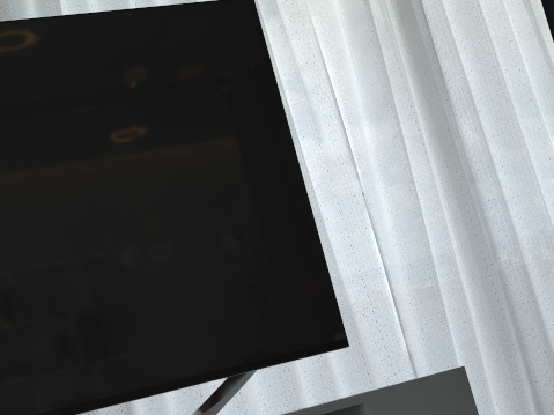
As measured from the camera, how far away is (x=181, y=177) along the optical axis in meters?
1.84

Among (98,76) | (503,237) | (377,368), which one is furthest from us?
(503,237)

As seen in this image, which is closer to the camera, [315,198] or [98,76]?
[98,76]

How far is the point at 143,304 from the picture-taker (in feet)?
5.77

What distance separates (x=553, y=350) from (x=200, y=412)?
203cm

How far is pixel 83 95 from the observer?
1.82 m

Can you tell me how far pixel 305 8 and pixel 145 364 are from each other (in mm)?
2124

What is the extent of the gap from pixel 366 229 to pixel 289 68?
61 centimetres

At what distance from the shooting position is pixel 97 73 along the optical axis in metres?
1.84

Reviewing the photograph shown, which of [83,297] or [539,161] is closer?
[83,297]

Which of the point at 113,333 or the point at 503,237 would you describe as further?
the point at 503,237

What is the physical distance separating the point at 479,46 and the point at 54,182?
2.38 meters

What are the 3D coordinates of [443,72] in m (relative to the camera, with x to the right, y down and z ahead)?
(0.61, -0.50, 3.75)

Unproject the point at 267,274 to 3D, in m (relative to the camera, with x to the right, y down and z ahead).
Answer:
(-0.02, 0.12, 1.85)

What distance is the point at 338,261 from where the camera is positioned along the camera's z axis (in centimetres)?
340

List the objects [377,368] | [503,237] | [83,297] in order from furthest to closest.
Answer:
[503,237]
[377,368]
[83,297]

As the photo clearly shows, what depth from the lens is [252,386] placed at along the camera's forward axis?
3193mm

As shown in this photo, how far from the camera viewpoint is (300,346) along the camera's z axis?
1.83m

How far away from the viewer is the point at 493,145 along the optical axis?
3.75 meters

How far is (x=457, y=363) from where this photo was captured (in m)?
3.38

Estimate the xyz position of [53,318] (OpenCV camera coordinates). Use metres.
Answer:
(-0.37, 0.18, 1.70)

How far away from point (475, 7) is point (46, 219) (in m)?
2.46

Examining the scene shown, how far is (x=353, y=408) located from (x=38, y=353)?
1.71ft
